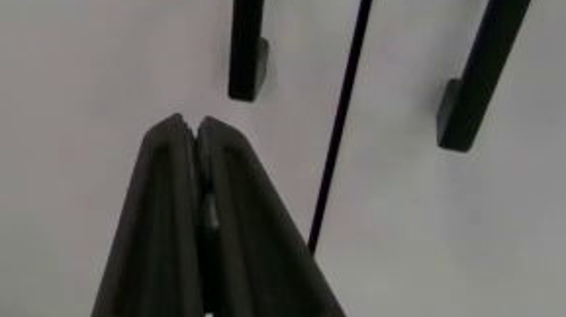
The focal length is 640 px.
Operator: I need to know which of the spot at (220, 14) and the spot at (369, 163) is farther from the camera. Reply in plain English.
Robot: The spot at (369, 163) is further away.
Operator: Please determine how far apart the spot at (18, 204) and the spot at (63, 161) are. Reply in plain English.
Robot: Just about 0.053 metres.
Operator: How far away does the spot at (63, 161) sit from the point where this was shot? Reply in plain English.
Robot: I'd estimate 0.321 metres.
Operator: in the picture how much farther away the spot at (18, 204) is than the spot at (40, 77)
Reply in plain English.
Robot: Just about 0.060 metres.
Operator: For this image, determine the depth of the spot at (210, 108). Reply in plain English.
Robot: 0.287 metres from the camera.
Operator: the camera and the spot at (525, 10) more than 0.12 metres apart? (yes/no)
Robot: yes
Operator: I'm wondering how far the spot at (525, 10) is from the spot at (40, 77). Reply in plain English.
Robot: 0.202 metres
